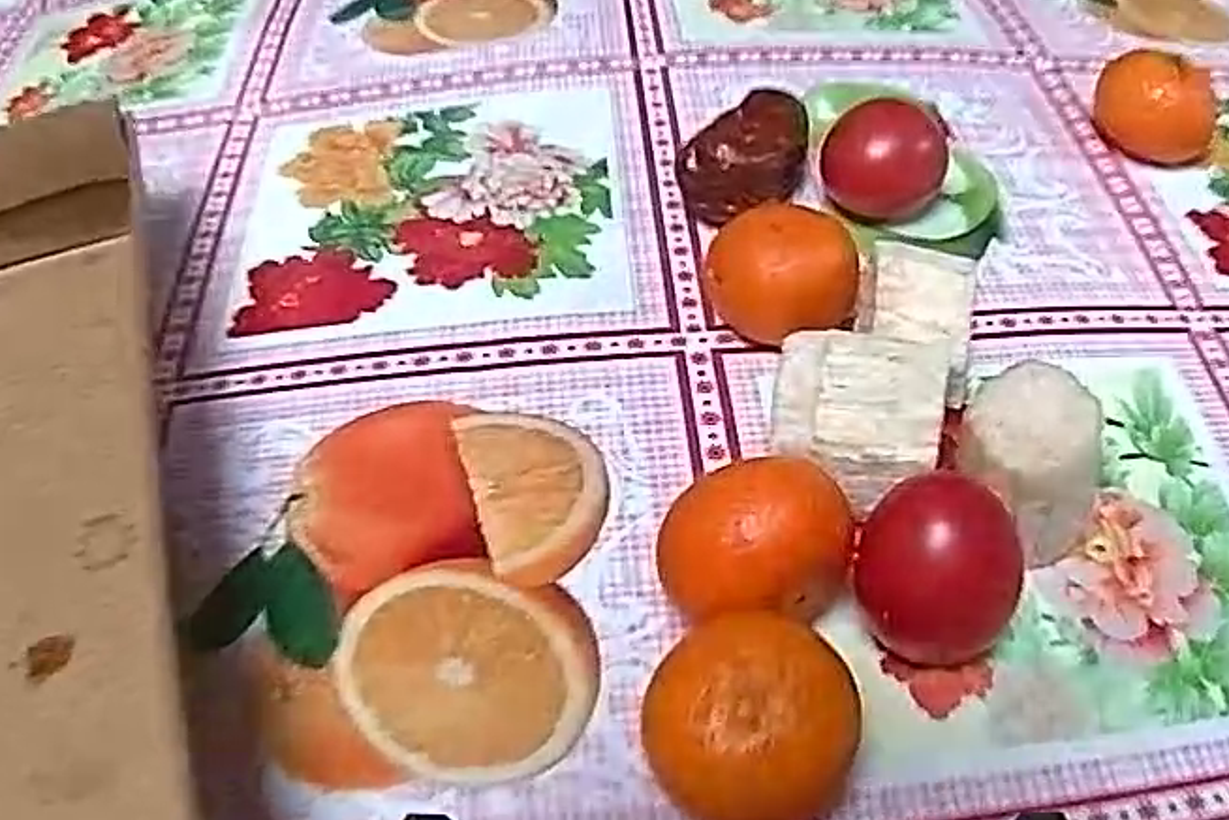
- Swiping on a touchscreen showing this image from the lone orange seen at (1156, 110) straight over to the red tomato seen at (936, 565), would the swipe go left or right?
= left
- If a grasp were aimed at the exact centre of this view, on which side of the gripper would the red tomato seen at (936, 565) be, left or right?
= right
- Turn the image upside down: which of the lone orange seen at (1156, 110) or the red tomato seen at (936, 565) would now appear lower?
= the lone orange
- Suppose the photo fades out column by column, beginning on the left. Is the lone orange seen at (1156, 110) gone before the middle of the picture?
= no
